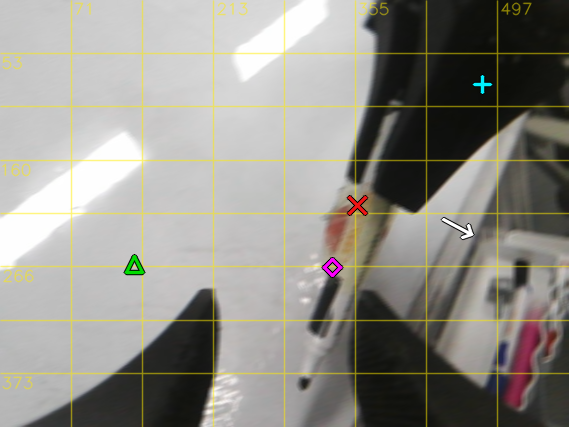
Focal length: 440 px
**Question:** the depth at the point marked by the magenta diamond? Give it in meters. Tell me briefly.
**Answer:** Close to 0.182m.

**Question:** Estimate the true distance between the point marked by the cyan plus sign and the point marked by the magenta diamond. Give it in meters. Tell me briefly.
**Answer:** Somewhere around 0.088m.

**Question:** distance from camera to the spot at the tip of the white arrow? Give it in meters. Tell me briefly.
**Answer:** Maybe 0.335m.

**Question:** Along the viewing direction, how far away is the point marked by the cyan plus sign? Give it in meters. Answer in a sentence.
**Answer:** It's about 0.142m away.

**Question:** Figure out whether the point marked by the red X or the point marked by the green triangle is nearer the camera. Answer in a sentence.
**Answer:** The point marked by the red X is the nearer one.

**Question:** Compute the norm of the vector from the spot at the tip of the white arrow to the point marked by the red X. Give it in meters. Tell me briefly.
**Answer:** About 0.196m.

